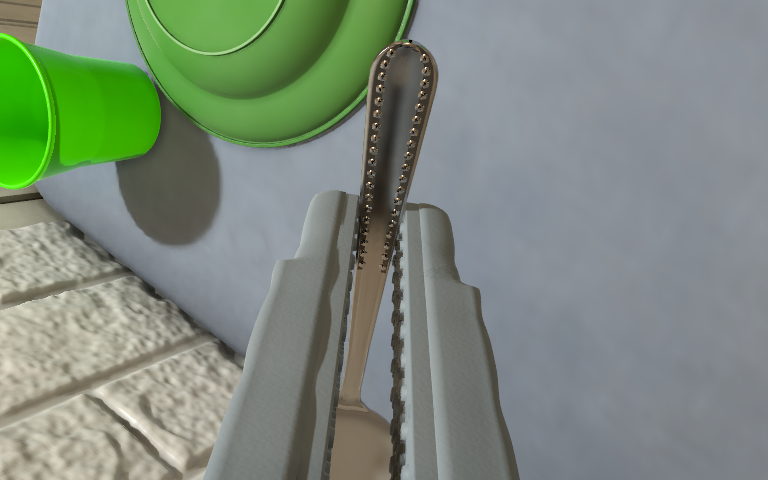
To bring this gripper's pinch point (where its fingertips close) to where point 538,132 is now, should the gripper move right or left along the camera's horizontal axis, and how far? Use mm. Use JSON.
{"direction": "right", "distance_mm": 74}

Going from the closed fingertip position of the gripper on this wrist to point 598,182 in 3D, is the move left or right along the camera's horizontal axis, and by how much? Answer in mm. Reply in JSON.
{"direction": "right", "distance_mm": 99}

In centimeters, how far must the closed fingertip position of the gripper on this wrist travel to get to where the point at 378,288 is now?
1.5

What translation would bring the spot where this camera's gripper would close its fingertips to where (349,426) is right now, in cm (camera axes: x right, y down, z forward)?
(-0.9, 6.2, 5.0)

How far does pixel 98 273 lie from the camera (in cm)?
46.3

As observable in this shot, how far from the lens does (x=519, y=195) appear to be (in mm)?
331

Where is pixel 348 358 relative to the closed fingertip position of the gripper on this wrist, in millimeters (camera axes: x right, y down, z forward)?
(-8, 34, 10)

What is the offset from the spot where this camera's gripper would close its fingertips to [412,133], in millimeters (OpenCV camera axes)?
(8, -21, -18)

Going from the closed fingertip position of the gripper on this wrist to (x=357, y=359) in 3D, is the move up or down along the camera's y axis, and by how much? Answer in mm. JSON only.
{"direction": "down", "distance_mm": 34}

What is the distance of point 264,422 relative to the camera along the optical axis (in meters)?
0.089

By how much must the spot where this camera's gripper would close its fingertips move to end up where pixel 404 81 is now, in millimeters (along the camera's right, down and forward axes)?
(6, -31, -24)

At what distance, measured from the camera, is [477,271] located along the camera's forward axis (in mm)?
348

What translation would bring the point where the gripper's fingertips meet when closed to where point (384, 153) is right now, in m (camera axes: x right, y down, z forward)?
(0.002, -0.017, -0.015)

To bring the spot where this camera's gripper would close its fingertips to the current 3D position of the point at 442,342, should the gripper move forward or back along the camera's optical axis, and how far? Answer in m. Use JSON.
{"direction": "back", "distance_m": 0.057}

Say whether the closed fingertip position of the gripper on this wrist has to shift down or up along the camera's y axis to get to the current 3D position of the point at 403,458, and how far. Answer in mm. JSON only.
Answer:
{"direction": "down", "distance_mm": 33}

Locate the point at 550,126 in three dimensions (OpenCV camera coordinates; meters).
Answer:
(0.077, -0.052, 0.318)

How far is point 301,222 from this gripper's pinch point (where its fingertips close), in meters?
0.234

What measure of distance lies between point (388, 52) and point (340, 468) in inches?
5.82
